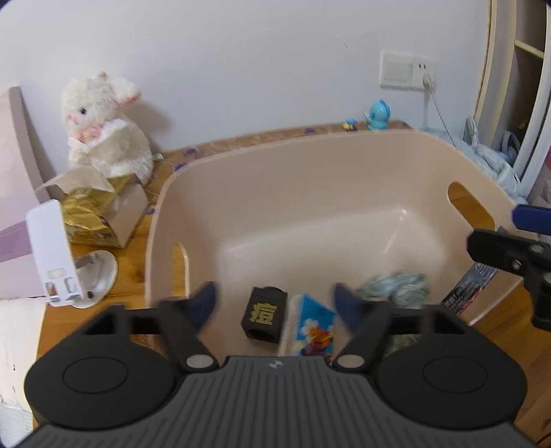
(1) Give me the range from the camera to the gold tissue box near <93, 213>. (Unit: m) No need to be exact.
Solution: 0.28m.
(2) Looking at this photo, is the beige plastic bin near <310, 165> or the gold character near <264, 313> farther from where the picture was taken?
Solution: The beige plastic bin.
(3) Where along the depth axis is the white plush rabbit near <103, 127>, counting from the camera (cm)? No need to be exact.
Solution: 32cm.
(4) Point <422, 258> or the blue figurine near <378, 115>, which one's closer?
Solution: Point <422, 258>.
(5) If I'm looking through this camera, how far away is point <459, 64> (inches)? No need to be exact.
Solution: 18in.
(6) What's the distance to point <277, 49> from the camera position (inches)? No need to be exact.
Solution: 16in.
